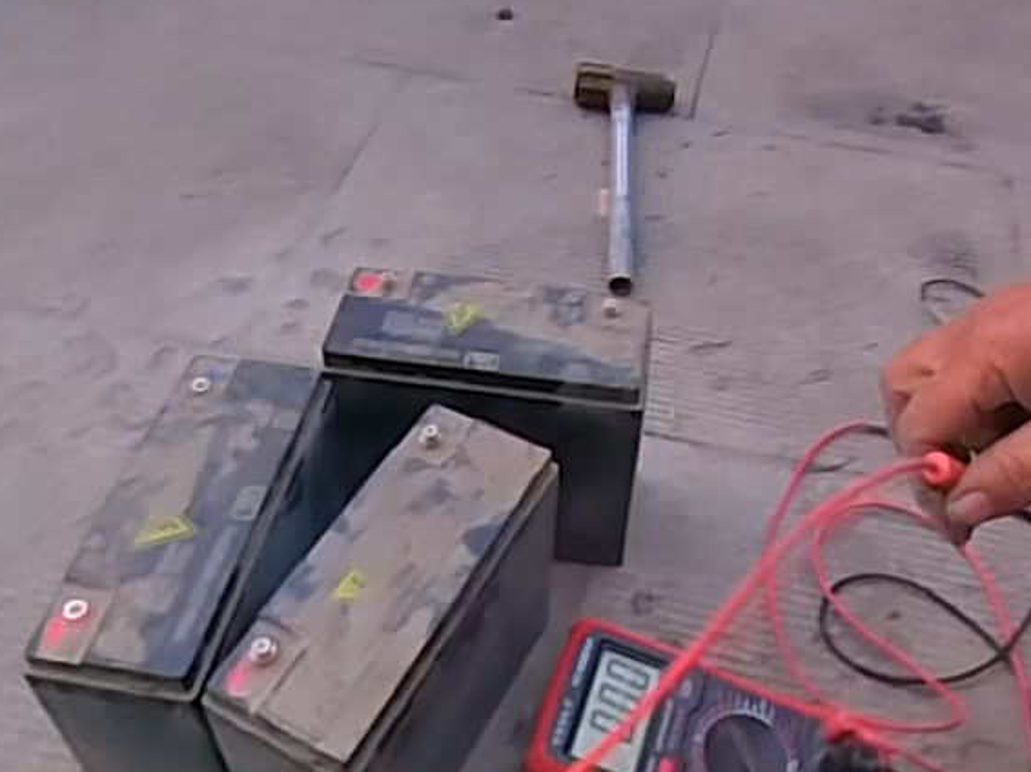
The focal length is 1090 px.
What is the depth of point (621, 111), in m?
0.956
